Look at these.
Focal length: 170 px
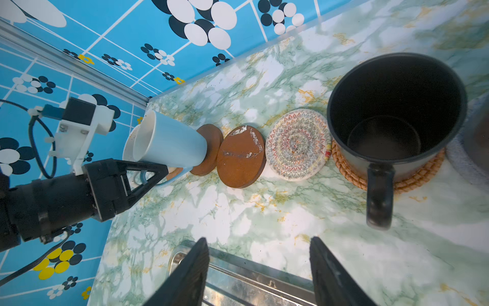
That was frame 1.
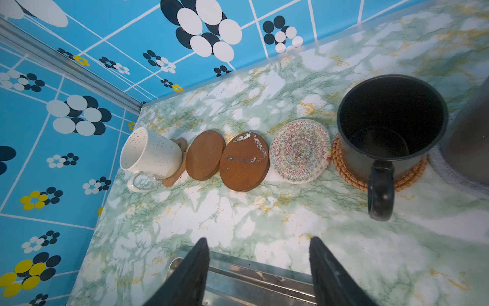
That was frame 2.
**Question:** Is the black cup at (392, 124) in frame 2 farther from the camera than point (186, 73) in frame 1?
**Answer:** no

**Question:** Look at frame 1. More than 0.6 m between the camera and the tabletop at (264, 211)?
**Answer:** no

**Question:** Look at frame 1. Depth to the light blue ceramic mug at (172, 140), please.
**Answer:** roughly 0.285 m

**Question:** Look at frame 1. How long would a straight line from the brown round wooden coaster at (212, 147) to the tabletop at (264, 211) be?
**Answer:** roughly 0.165 m

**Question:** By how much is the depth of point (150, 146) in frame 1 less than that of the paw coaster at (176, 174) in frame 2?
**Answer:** 0.144 m

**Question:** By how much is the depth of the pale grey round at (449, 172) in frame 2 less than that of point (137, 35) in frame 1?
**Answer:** 0.246 m

